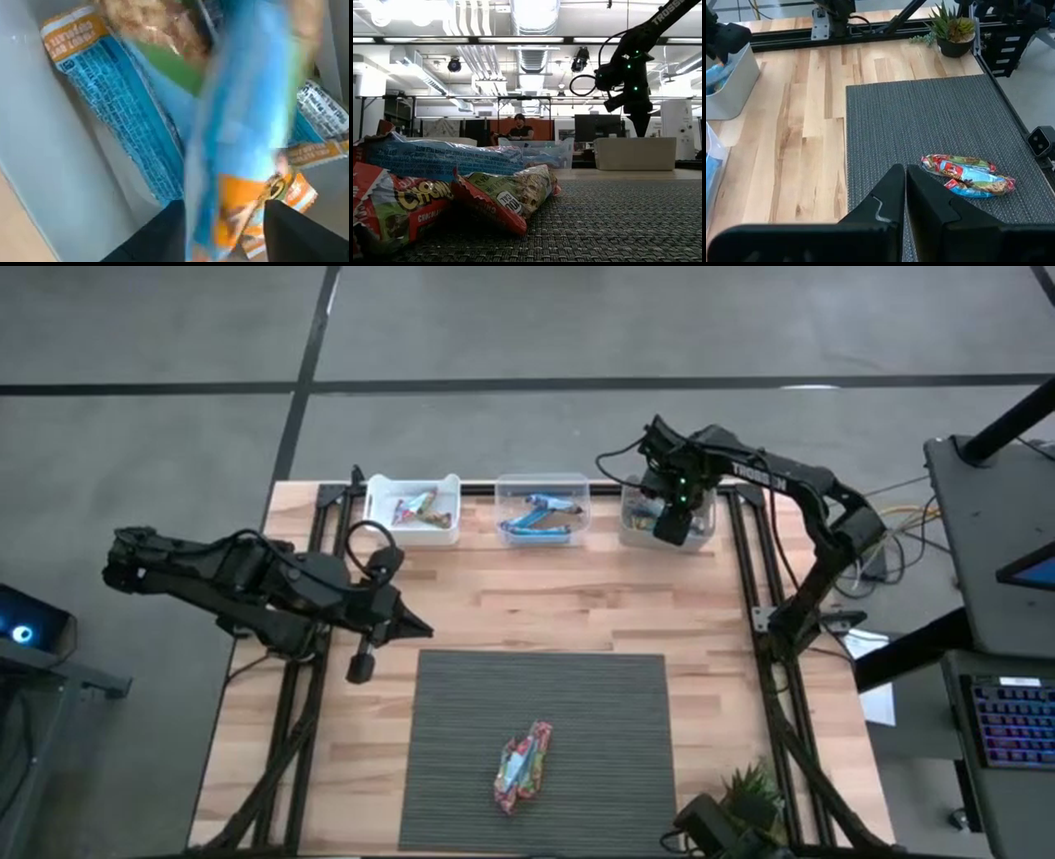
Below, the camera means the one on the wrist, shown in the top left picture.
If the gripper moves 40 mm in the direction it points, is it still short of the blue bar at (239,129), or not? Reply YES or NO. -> NO
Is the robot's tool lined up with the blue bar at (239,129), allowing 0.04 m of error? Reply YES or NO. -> YES
